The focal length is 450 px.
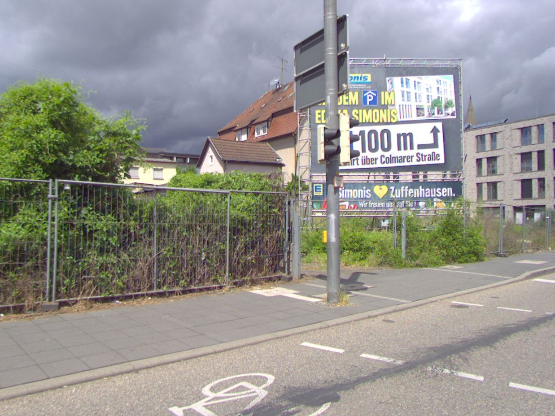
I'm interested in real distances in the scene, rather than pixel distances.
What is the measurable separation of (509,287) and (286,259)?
192 inches

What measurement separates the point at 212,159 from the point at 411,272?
1972cm

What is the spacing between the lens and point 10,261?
6.39m

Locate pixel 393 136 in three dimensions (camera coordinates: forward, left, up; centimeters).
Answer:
(1796, -439, 266)

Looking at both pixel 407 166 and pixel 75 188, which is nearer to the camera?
pixel 75 188

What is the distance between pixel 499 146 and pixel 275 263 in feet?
209

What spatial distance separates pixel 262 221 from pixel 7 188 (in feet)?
16.6

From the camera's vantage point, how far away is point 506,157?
64.9 meters

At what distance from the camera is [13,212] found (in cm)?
683

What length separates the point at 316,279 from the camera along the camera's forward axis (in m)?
10.3

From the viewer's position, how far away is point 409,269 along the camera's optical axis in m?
12.9

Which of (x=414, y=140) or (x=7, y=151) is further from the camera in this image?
(x=414, y=140)

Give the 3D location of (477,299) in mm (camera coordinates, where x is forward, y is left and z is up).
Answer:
(8733, -3623, -1632)

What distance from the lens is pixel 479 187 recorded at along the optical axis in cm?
6790

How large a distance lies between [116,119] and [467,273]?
9591mm

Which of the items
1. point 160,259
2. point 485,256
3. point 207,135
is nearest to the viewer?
point 160,259

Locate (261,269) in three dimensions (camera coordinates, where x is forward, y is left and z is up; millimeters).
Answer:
(9894, 376, -1313)

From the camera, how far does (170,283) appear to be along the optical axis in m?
8.04

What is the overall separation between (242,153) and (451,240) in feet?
55.6

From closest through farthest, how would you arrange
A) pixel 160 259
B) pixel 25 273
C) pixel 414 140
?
1. pixel 25 273
2. pixel 160 259
3. pixel 414 140

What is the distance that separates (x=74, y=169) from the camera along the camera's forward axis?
23.9 feet

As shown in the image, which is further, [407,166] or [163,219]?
[407,166]

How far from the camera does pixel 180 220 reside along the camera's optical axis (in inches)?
331
